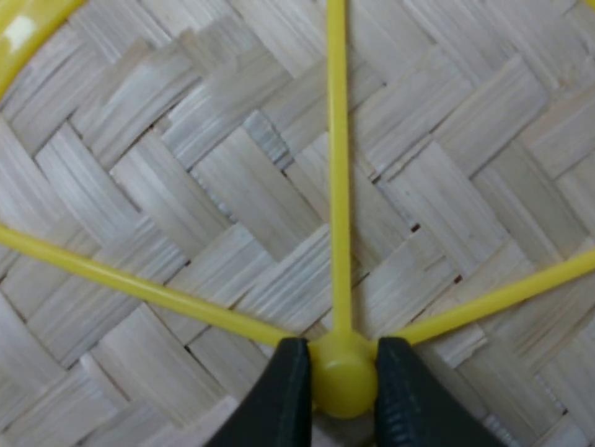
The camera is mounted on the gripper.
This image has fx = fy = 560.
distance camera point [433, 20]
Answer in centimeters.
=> about 11.9 centimeters
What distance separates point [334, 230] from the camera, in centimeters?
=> about 11.8 centimeters
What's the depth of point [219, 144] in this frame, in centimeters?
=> about 12.2 centimeters
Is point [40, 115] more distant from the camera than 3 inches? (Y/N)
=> Y
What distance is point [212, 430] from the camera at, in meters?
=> about 0.123 meters
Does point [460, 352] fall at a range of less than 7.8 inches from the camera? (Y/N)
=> Y
